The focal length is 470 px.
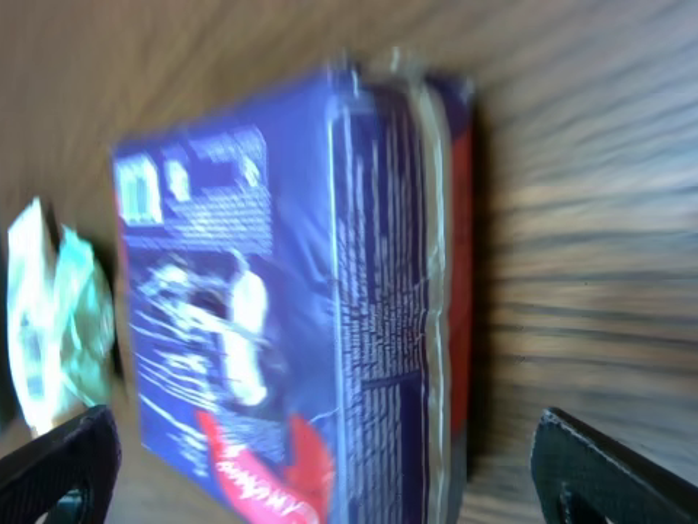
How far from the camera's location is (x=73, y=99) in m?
0.32

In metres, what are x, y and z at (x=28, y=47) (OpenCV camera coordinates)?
(-0.269, -0.180, 0.377)

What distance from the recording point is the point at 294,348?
11.4 centimetres

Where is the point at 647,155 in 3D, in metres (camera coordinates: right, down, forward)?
(0.061, -0.022, 0.100)

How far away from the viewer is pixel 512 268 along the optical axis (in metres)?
0.12

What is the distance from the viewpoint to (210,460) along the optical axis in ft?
0.50

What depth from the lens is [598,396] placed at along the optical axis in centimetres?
11.4

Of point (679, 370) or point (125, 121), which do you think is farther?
point (125, 121)

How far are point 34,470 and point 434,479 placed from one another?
0.09 metres

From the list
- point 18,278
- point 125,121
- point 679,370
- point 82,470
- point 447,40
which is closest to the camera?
point 82,470

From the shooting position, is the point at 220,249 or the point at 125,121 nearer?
the point at 220,249

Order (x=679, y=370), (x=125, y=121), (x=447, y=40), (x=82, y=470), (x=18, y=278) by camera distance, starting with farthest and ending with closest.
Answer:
1. (x=18, y=278)
2. (x=125, y=121)
3. (x=447, y=40)
4. (x=679, y=370)
5. (x=82, y=470)

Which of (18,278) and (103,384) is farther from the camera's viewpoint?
(18,278)

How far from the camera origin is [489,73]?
119 mm

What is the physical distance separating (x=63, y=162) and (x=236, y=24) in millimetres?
253

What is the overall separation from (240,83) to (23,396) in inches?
13.48

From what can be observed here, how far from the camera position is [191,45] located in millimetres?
208

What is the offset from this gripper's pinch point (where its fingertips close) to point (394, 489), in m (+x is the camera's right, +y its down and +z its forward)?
(0.016, 0.020, 0.018)

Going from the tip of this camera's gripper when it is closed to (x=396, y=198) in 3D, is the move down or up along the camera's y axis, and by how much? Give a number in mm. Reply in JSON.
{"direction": "up", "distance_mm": 48}

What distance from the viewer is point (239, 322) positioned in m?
0.13

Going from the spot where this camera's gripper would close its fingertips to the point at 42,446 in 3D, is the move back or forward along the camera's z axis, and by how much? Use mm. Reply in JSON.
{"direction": "back", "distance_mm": 24}

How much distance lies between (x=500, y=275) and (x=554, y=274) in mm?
14

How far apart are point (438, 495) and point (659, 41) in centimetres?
11.2

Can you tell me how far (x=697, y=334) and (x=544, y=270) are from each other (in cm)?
3.2

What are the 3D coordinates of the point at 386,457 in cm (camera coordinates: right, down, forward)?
(0.9, 4.6, 11.1)

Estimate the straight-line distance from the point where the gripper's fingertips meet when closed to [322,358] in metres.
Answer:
0.02

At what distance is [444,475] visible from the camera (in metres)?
0.12
